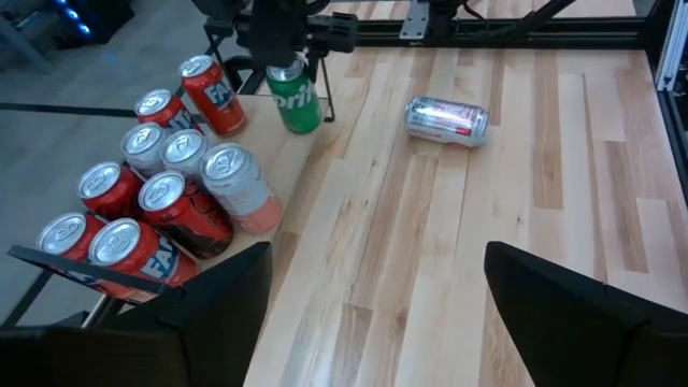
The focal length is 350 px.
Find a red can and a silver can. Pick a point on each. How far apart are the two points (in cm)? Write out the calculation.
Red can: at (209, 90), depth ≈ 52.4 cm
Silver can: at (144, 139), depth ≈ 44.3 cm
Difference across the image ≈ 10.0 cm
Depth difference = 52.4 − 44.3 = 8.1 cm
Distance = √(difference across the image² + depth difference²) = √(10.0² + 8.1²) = 12.9 cm
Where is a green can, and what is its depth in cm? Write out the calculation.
Location: (292, 87)
Opposite edges: (278, 104), (314, 90)
Span in the image = √((314 − 278)² + (104 − 90)²) = 39 px
Real span ≈ 5.9 cm
Depth = focal length × real span ÷ span in the image = 350 × 5.9 ÷ 39 = 52.9 cm
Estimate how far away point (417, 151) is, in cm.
57.6
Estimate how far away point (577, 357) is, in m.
0.07
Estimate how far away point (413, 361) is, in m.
0.40
